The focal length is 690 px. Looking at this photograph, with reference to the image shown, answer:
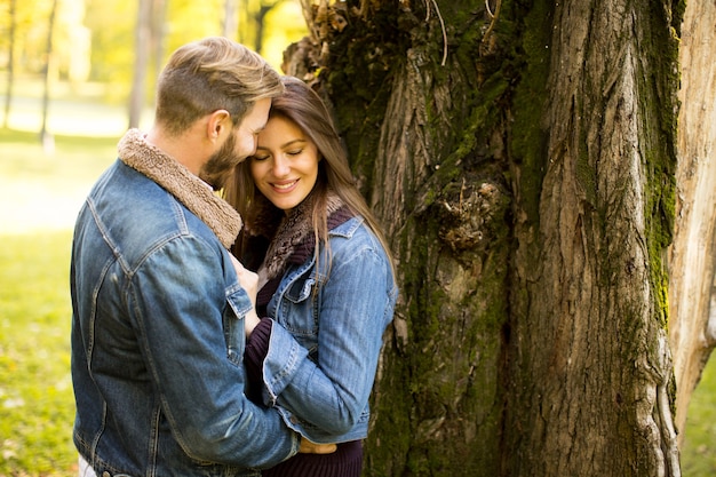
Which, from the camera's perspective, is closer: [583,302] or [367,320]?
[367,320]

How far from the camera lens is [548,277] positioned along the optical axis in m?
2.88

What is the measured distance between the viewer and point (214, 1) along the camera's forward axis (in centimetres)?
2595

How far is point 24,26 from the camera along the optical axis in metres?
24.6

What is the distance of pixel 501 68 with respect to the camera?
294cm

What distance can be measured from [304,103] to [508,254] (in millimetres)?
1121

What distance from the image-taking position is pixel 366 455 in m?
3.21

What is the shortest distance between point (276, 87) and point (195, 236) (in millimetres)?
629

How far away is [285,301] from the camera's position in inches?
98.9

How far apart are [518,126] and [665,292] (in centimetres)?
90

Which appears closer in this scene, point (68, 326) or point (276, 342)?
point (276, 342)

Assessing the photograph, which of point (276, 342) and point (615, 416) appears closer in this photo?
point (276, 342)

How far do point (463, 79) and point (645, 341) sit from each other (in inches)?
51.4

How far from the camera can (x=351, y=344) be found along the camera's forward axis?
2.28 meters

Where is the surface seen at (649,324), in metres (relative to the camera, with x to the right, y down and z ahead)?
(1.10, 0.33, 2.61)

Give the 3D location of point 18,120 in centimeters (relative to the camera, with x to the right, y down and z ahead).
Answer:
(-1580, -549, 3206)

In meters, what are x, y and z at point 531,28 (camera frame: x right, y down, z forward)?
(0.73, -0.89, 2.90)

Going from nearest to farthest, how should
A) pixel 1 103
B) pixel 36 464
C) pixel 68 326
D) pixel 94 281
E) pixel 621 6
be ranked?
pixel 94 281 → pixel 621 6 → pixel 36 464 → pixel 68 326 → pixel 1 103

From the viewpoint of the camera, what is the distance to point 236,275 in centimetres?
221

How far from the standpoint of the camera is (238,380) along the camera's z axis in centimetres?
212

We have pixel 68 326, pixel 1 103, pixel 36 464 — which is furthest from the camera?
pixel 1 103

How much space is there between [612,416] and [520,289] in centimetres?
63

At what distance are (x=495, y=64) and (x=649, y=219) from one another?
906 millimetres
